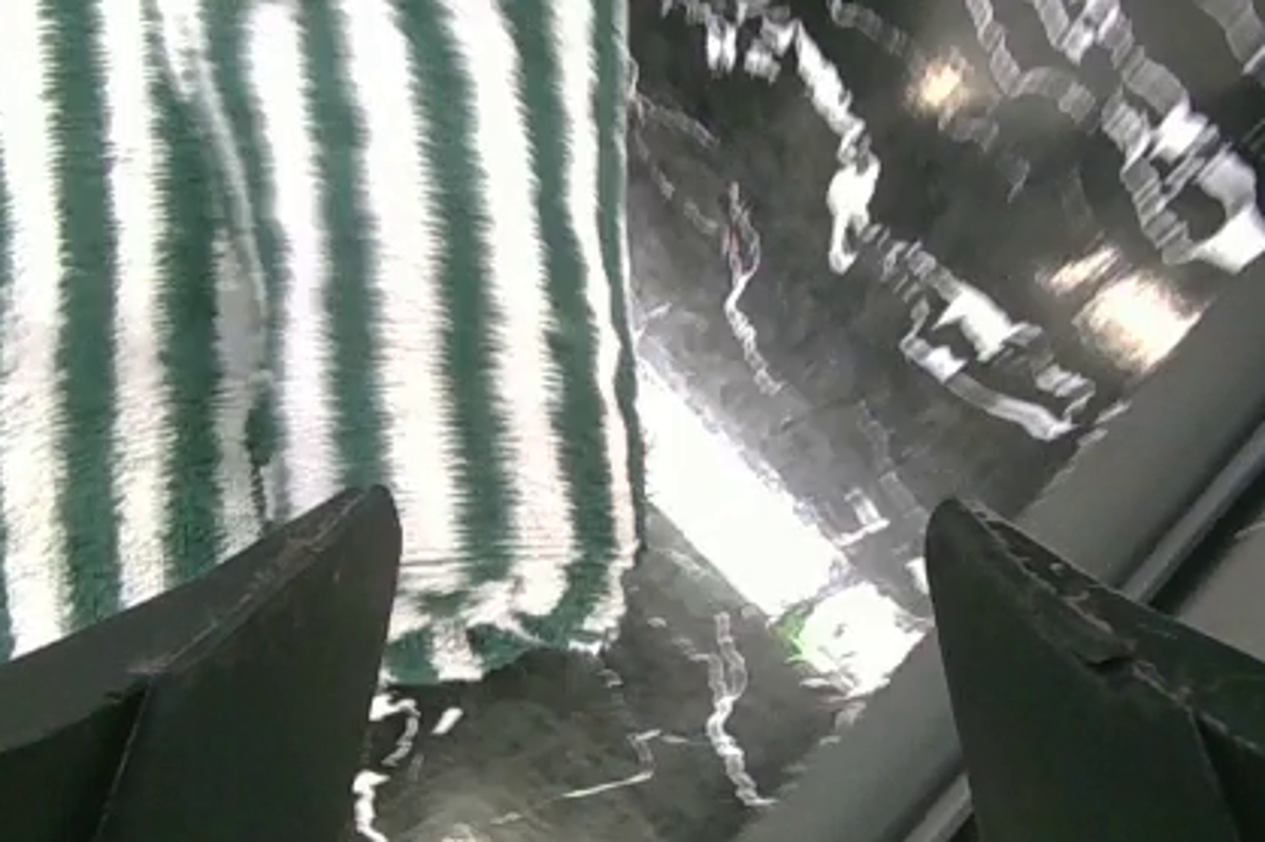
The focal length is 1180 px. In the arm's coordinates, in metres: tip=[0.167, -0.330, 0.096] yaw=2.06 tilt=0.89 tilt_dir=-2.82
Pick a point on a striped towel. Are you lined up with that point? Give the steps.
Striped towel: pixel (143, 258)
Spot straight below the gripper: (615, 506)
Gap right in the image: about -0.076 m
Gap up in the image: about 0.039 m
Image right, in the arm's axes = (cos(yaw), sin(yaw)) = (cos(2.06), sin(2.06)) = (-0.470, 0.883)
Image up, in the arm's axes = (-sin(yaw), cos(yaw)) = (-0.883, -0.470)
Move = gap right * image right + gap up * image up = -0.076 * (-0.470, 0.883) + 0.039 * (-0.883, -0.470) = (0.001, -0.085) m
Goal = tip + move = (0.167, -0.330) + (0.001, -0.085) = (0.168, -0.415) m
Length of the move = sqrt(0.001^2 + (-0.085)^2) = 0.085 m
Lined up (within 0.02 m)? 0.085 >= 0.02, so no
